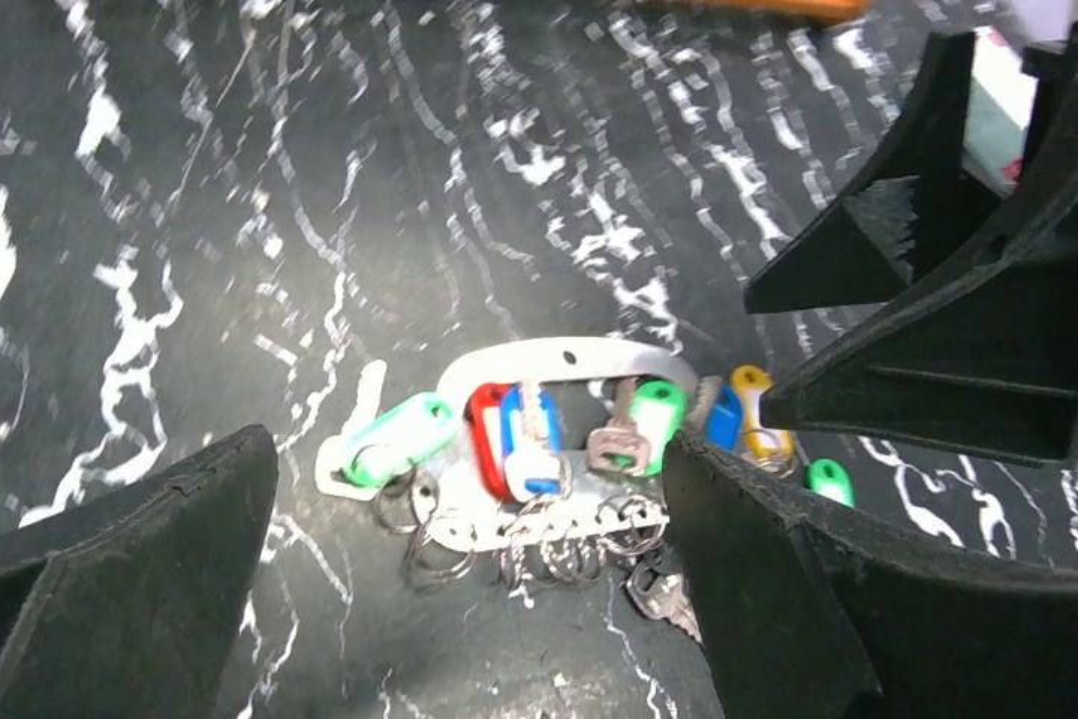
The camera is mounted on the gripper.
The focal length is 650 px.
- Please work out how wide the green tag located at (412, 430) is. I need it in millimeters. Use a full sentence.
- The real width of the green tag located at (412, 430) is roughly 21 mm.
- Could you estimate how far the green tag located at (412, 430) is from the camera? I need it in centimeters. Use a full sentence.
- The range from the camera to the green tag located at (412, 430) is 24.3 cm.
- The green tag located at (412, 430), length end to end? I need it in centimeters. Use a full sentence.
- The longest visible dimension of the green tag located at (412, 430) is 4.7 cm.
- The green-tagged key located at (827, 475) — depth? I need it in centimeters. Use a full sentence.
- The green-tagged key located at (827, 475) has a depth from the camera of 30.0 cm.
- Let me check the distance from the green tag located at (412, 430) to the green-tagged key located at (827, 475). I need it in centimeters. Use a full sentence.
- The estimated distance from the green-tagged key located at (827, 475) to the green tag located at (412, 430) is 19.8 cm.
